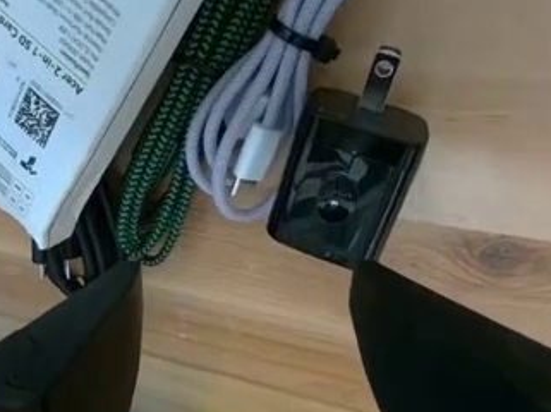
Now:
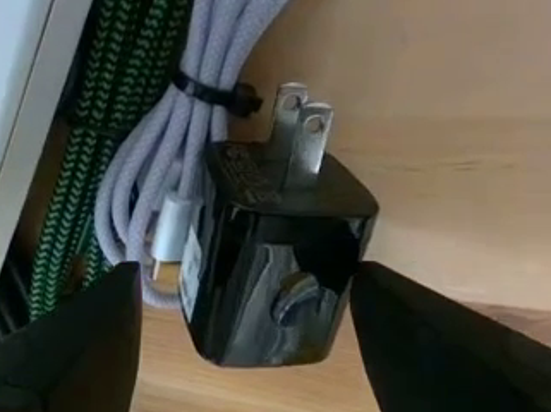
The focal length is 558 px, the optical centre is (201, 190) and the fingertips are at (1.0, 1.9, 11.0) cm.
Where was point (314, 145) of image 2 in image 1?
[380, 88]
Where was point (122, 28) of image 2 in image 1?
out of view
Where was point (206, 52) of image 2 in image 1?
[303, 6]
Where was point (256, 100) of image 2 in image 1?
[335, 50]
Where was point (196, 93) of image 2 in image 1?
[289, 39]
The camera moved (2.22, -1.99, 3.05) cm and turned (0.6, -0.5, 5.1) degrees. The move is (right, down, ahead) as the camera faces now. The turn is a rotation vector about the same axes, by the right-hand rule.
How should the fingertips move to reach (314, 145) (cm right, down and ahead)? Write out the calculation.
In image 1: (380, 88)
Lens distortion: small
Corrected for the turn = (380, 88) rotated by (-0.6, 0.5, -5.1) degrees = (375, 78)
Parallax in y = 78 - 145 = -67 px
Pixels from centre = 78 - 190 = -112 px
Depth = (focal length * move down - pixels from centre * move ahead) / parallax = (558 * (-1.99) - (-112) * 3.05) / (-67) = (-1110.42 - (-341.6)) / (-67) = -768.82 / (-67) = 11.5 cm
Right of the camera = (x - centre x) * depth / focal length = (314 - 201) * 11.5 / 558 = 2.3 cm
Down from the camera = (y - centre y) * depth / focal length = (145 - 190) * 11.5 / 558 = -0.9 cm
Offset = (right, down, depth) - fingertips = (2.3, -0.9, 11.5) - (1.0, 1.9, 11.0) = (1.3, -2.8, 0.5) cm
Would closing now pinch that exact spot? no
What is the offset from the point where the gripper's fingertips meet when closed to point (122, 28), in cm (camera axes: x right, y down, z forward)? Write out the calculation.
In image 1: out of view, so can't triangulate
Estimated depth ≈ 12.2 cm
Right of the camera = (x - centre x) * depth / focal length = (122 - 201) * 12.2 / 558 = -1.7 cm
Down from the camera = (y - centre y) * depth / focal length = (28 - 190) * 12.2 / 558 = -3.5 cm
Offset = (right, down, depth) - fingertips = (-1.7, -3.5, 12.2) - (1.0, 1.9, 11.0) = (-2.7, -5.4, 1.2) cm
Would closing now pinch that exact spot? no
